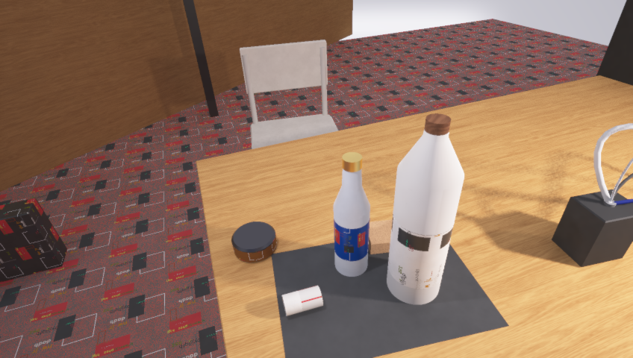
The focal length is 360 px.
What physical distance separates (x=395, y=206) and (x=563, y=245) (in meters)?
0.379

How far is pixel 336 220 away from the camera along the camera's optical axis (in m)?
0.584

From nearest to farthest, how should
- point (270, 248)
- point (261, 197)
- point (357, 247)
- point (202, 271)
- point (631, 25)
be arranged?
point (357, 247)
point (270, 248)
point (261, 197)
point (631, 25)
point (202, 271)

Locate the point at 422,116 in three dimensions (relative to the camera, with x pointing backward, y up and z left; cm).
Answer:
(-116.1, 20.2, -34.2)

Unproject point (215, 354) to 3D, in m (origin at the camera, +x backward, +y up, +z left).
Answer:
(-1.347, -0.660, 0.380)

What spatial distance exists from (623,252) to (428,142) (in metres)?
0.473

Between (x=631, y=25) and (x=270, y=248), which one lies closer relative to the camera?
(x=270, y=248)

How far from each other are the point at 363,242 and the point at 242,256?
0.232 meters

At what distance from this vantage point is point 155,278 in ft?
5.463

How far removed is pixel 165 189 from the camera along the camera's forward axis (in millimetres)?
2254

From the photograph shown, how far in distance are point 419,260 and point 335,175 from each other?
1.354ft

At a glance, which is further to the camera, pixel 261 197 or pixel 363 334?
pixel 261 197

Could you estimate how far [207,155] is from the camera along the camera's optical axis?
2.583 metres

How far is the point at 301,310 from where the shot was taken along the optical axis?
1.873 ft

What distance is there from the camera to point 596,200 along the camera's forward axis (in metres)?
0.615

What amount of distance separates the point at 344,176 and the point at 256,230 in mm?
247

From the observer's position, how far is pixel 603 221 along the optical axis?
1.885 ft

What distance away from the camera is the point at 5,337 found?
1450 millimetres

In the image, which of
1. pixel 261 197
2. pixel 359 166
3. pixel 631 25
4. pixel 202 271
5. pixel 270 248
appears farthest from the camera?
pixel 202 271

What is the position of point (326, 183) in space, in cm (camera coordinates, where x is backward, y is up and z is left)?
(-87.9, -1.2, -2.5)

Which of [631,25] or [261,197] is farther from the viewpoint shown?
[631,25]

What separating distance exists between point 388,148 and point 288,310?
0.582 metres

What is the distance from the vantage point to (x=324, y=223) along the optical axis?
29.94 inches
